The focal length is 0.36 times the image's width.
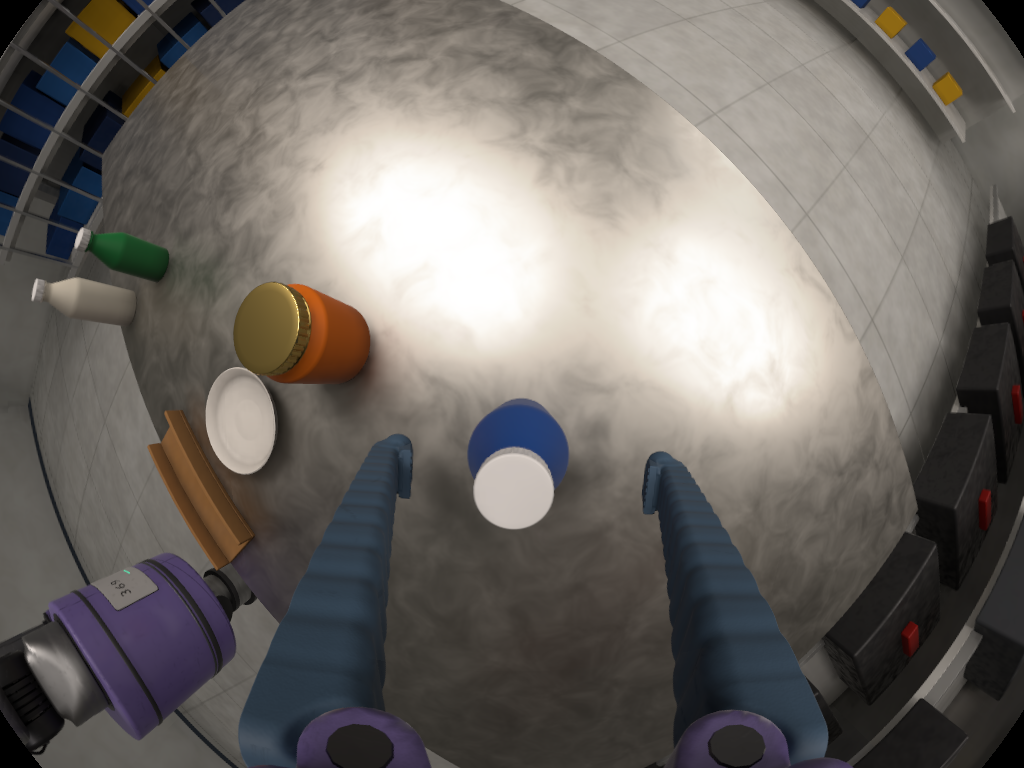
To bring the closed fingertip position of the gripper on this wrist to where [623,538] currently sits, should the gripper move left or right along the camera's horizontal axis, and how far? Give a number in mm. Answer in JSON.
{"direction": "right", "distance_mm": 107}

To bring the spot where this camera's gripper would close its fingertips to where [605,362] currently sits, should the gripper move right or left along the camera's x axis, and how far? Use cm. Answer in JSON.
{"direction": "right", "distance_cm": 8.1}

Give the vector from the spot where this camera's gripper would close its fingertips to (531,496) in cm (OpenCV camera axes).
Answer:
(-0.6, -2.7, -14.7)

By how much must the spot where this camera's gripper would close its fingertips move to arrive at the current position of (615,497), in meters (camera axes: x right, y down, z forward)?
(0.095, 0.046, 0.068)

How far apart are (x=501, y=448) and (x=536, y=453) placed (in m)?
0.016

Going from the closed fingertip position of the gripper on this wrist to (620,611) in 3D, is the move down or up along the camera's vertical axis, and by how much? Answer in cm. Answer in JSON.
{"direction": "down", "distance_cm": 19.4}

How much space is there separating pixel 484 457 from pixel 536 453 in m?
0.037

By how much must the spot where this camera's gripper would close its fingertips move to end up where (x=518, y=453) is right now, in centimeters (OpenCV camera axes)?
(-1.1, -4.5, -14.6)

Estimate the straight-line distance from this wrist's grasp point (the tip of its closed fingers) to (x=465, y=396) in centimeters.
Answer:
11.4

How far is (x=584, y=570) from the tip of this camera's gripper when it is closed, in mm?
163

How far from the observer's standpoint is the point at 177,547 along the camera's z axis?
1.232m

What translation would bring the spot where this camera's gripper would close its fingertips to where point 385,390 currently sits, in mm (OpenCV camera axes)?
(-148, -66, 79)

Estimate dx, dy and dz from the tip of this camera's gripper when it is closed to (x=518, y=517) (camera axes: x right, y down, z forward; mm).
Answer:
(-11, -17, -147)

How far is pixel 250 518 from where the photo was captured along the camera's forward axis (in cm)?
38.0

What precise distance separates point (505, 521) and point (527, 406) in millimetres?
94

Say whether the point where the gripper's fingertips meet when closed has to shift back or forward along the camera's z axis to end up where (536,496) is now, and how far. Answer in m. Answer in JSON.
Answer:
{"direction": "back", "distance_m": 0.147}

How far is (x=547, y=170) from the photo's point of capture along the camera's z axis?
368mm

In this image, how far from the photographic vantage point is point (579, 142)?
1.203ft

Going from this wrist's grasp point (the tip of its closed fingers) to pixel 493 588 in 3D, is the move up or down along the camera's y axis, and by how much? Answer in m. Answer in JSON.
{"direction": "down", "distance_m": 0.156}

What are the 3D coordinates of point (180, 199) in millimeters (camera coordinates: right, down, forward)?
(-581, -324, 394)
